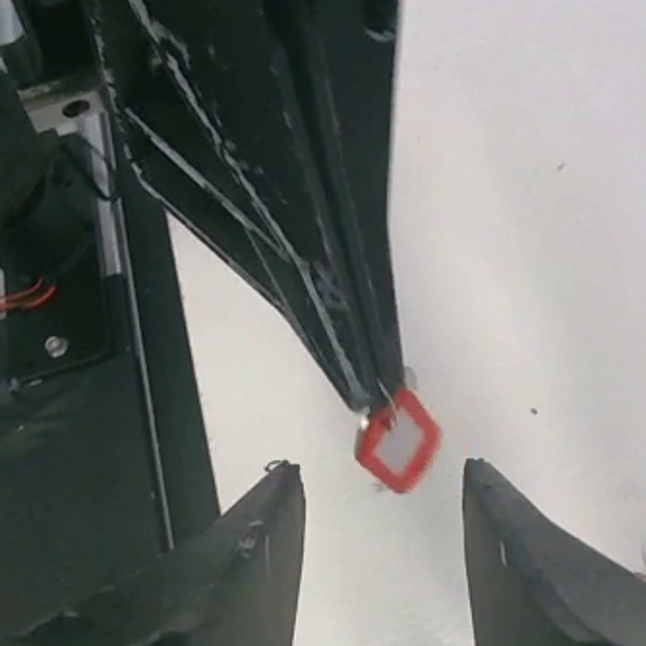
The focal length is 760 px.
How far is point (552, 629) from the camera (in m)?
0.073
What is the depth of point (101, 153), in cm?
54.8
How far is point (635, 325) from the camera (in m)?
0.457
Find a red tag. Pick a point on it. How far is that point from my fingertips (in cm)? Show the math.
Where the fingertips would meet: at (382, 482), depth ≈ 14.9 cm
Red tag: at (397, 445), depth ≈ 17.9 cm
Ahead = object depth - fingertip depth = 17.9 - 14.9 = 3.0 cm
Right of the fingertips ≈ 0.3 cm
Down from the fingertips ≈ -0.5 cm
Distance = √(ahead² + right² + down²) = √(3.0² + 0.3² + (-0.5)²) = 3.1 cm
